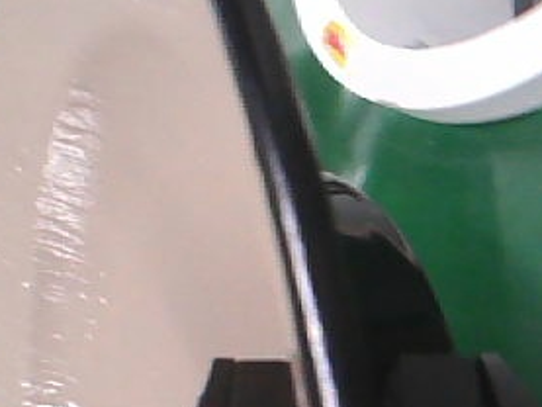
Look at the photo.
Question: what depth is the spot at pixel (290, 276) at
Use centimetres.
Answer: ~10.8 centimetres.

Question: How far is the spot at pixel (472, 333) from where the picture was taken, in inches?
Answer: ~22.6 inches.

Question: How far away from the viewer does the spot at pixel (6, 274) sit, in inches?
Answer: ~9.8 inches.

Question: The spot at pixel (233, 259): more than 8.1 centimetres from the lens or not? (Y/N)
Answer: Y.

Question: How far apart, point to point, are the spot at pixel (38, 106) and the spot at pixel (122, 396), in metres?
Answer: ~0.068 metres.

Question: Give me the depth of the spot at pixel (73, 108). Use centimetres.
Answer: ~21.4 centimetres.

